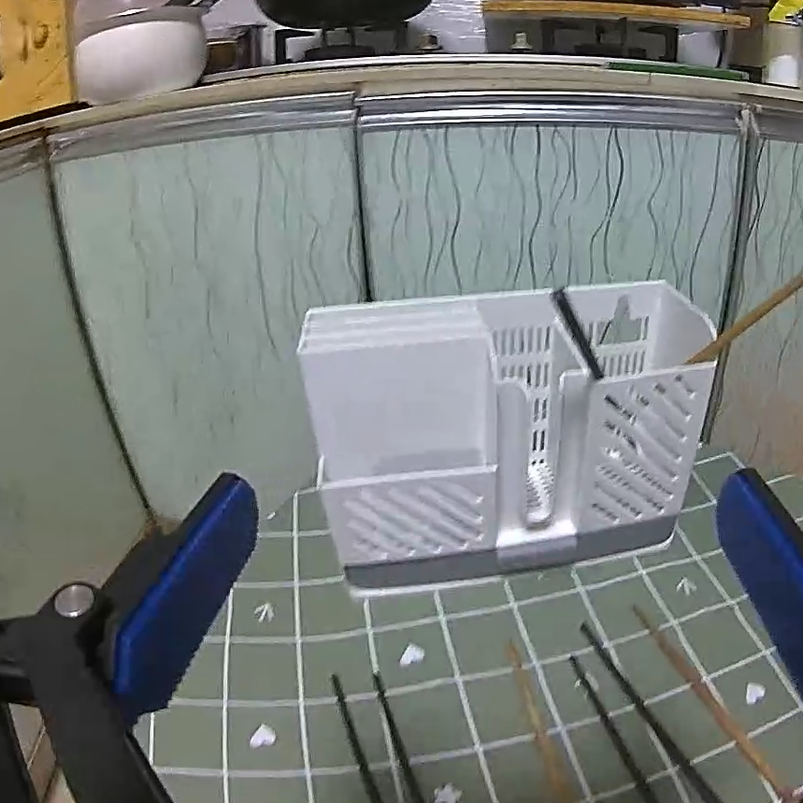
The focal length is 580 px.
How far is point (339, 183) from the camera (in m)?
0.63
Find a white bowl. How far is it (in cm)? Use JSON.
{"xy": [159, 49], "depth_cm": 56.8}
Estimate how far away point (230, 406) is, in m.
0.76
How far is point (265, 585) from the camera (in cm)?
36.2
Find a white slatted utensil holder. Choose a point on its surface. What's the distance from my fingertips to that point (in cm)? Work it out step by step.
Where the fingertips would meet: at (482, 474), depth ≈ 13.1 cm
White slatted utensil holder: at (471, 446), depth ≈ 33.1 cm
Ahead = object depth − fingertip depth = 33.1 − 13.1 = 20.0 cm
Right of the fingertips ≈ -0.7 cm
Down from the fingertips ≈ 3.6 cm
Total distance = √(ahead² + right² + down²) = √(20.0² + (-0.7)² + 3.6²) = 20.3 cm
